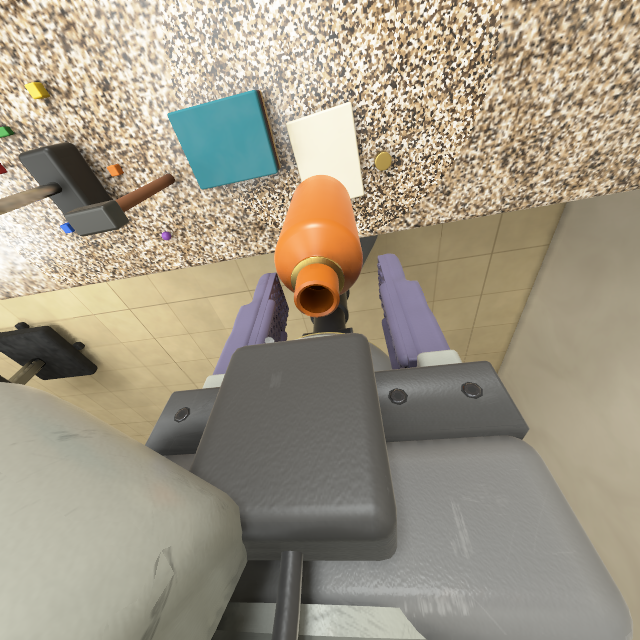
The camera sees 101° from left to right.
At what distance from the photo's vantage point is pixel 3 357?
2255mm

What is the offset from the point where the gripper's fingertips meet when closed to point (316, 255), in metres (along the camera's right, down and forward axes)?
(-0.007, -0.009, -0.033)

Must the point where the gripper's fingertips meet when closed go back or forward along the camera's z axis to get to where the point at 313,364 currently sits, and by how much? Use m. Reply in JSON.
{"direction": "back", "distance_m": 0.105}

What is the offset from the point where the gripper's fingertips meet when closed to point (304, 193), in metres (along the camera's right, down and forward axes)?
(-0.016, -0.059, 0.009)

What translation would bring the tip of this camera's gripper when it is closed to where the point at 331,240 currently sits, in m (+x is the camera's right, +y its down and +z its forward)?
(0.000, -0.016, -0.032)

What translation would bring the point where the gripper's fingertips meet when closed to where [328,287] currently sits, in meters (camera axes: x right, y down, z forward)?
(-0.002, 0.008, -0.046)

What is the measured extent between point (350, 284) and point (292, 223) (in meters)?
0.044

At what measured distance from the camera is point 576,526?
0.043 meters

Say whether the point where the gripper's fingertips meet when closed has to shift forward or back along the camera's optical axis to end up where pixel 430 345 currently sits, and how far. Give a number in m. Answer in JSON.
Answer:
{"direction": "back", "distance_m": 0.068}

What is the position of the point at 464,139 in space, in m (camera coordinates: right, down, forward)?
(0.225, -0.281, 0.405)

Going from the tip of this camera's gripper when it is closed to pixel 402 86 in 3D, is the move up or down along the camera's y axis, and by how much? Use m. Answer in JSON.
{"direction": "up", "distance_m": 0.307}

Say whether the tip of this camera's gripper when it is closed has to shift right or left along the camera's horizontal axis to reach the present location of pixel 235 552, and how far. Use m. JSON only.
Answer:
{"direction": "left", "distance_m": 0.016}

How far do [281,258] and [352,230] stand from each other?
0.128 ft

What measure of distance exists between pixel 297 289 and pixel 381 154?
1.310 ft

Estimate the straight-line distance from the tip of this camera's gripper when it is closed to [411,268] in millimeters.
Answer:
1563

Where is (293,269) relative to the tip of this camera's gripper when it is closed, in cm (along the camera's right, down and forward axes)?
(-1.8, -0.2, -3.3)

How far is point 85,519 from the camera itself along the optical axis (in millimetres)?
21

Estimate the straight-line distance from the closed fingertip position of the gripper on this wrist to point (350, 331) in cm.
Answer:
54.5

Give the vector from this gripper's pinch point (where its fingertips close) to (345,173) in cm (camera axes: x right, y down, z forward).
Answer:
(3.6, -22.0, 27.4)

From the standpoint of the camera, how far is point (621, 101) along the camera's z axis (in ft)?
1.220
